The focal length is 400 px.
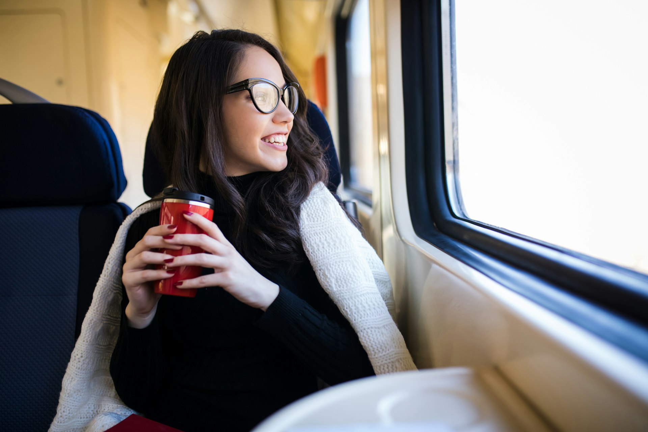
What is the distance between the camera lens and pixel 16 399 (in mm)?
1069

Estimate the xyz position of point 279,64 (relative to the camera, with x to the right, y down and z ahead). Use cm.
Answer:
(-12, -42, 110)

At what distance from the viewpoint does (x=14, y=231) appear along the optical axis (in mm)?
1144

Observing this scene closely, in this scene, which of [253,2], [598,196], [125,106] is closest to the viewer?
[598,196]

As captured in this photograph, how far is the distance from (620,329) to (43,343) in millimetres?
1286

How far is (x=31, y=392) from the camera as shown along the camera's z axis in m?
1.07

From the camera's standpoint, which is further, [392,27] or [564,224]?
[392,27]

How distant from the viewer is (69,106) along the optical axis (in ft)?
3.70

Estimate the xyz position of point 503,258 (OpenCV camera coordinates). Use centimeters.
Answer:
(32, 7, 70)

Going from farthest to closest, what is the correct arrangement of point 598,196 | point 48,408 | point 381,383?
point 48,408 > point 598,196 > point 381,383

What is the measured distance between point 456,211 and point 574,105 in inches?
18.0

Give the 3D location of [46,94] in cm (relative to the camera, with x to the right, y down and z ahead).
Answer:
(-219, -96, 315)

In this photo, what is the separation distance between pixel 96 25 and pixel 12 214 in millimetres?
2581

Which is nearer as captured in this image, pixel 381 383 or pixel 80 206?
pixel 381 383

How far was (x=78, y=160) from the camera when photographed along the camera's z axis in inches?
43.5

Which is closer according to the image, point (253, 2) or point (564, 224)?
point (564, 224)

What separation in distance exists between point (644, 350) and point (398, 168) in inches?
33.1

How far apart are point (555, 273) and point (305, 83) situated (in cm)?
681

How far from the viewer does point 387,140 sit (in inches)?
45.8

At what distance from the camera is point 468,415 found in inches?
16.5

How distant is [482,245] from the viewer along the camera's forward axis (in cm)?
80

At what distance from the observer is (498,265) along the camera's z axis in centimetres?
68

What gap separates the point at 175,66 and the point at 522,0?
2.64 ft
